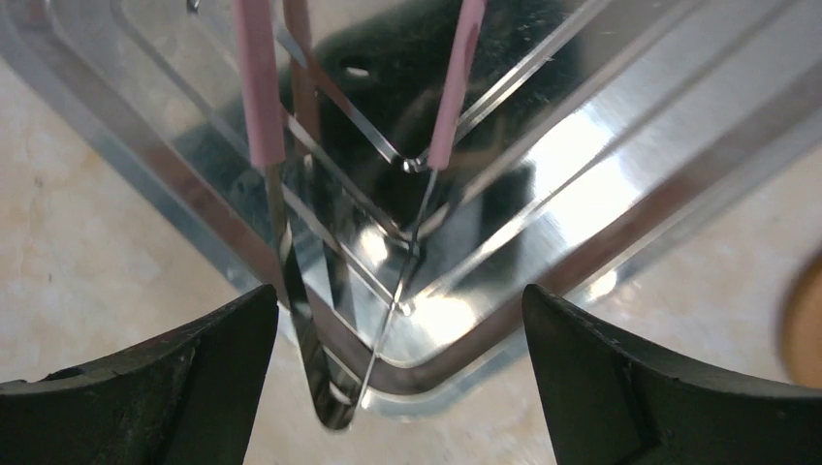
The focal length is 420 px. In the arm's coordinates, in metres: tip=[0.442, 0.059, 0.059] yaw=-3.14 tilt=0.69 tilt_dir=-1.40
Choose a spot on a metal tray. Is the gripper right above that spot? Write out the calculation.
Metal tray: pixel (643, 101)
Spot straight below the gripper: (411, 268)
Offset right in the image ≈ 0.086 m
Offset up in the image ≈ 0.069 m
Image right, in the arm's axes = (cos(yaw), sin(yaw)) = (cos(-3.14), sin(-3.14)) = (-1.000, -0.002)
Image up, in the arm's axes = (-sin(yaw), cos(yaw)) = (0.002, -1.000)
Move = offset right × image right + offset up × image up = 0.086 × (-1.000, -0.002) + 0.069 × (0.002, -1.000) = (-0.086, -0.069) m
Goal = tip + move = (0.442, 0.059) + (-0.086, -0.069) = (0.356, -0.010) m
Length of the move = √((-0.086)² + (-0.069)²) = 0.110 m
Lined up (within 0.02 m)? 0.110 ≥ 0.02, so no
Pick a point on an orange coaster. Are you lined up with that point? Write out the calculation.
Orange coaster: pixel (803, 310)
Spot straight below the gripper: (411, 268)
Offset right in the image ≈ 0.155 m
Offset up in the image ≈ -0.010 m
Image right, in the arm's axes = (cos(yaw), sin(yaw)) = (cos(-3.14), sin(-3.14)) = (-1.000, -0.002)
Image up, in the arm's axes = (-sin(yaw), cos(yaw)) = (0.002, -1.000)
Move = offset right × image right + offset up × image up = 0.155 × (-1.000, -0.002) + (-0.010) × (0.002, -1.000) = (-0.155, 0.010) m
Goal = tip + move = (0.442, 0.059) + (-0.155, 0.010) = (0.287, 0.069) m
Length of the move = √((-0.155)² + 0.010²) = 0.155 m
Lined up (within 0.02 m)? 0.155 ≥ 0.02, so no
